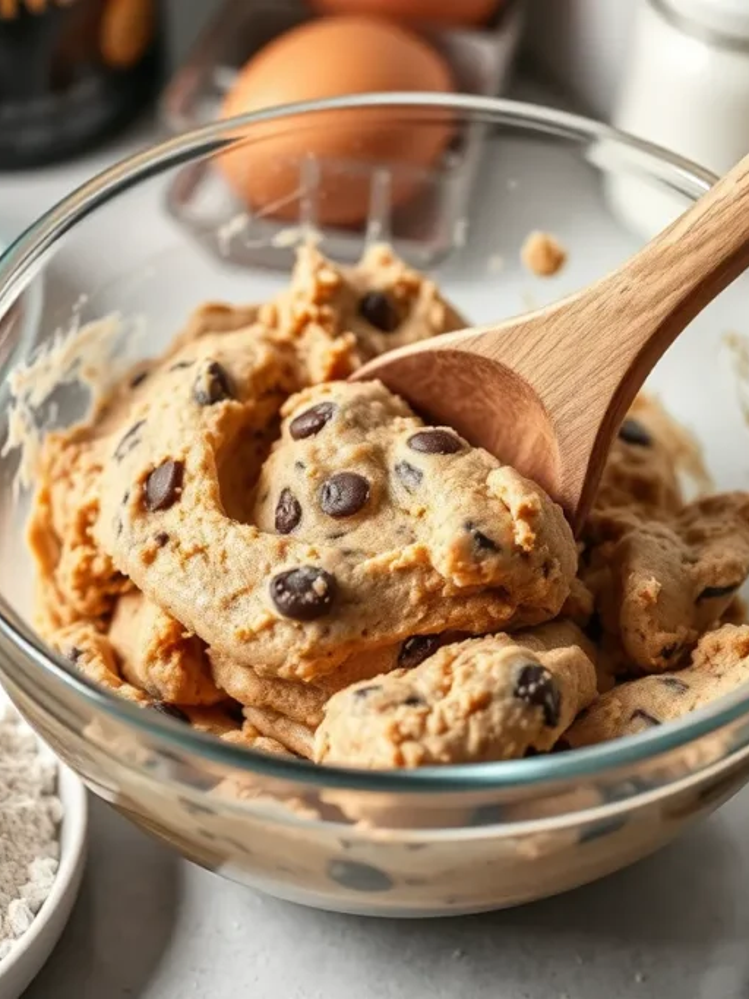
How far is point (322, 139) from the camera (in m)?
0.58
